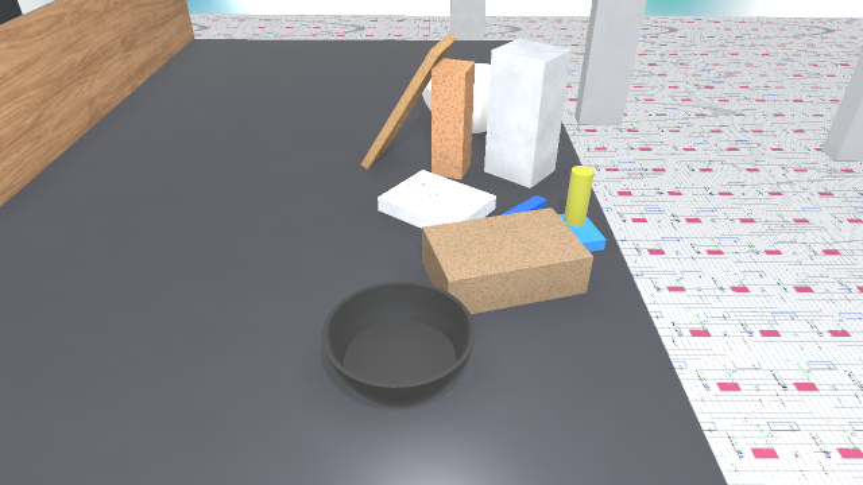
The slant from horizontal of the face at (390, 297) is 76 deg.
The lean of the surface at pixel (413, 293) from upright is 11 deg.
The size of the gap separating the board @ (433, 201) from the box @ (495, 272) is 0.03m.
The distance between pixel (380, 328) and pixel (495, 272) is 0.12m.
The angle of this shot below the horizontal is 35 deg.
